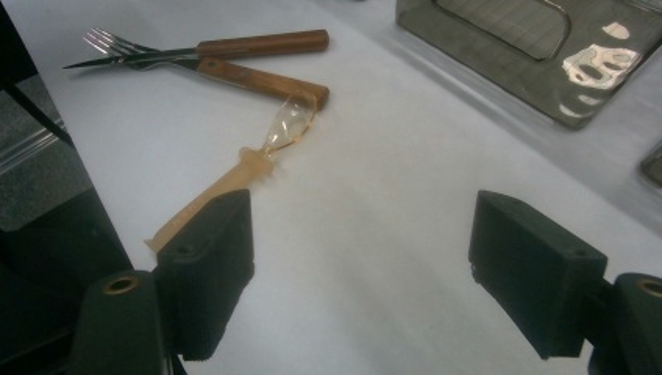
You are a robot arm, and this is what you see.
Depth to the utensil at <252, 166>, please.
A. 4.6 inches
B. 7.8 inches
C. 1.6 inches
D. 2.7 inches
B.
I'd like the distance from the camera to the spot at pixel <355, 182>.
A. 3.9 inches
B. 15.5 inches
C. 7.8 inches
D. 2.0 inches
C.
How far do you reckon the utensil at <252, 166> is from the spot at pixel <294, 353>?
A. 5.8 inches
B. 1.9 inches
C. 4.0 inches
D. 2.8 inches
C.
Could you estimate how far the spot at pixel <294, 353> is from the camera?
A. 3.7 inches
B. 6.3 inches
B.
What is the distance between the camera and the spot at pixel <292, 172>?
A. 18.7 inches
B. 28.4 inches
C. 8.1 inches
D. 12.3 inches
C.
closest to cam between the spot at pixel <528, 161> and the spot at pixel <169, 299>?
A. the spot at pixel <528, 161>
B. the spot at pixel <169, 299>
B.
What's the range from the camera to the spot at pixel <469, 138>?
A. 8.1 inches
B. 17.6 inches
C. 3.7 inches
A.
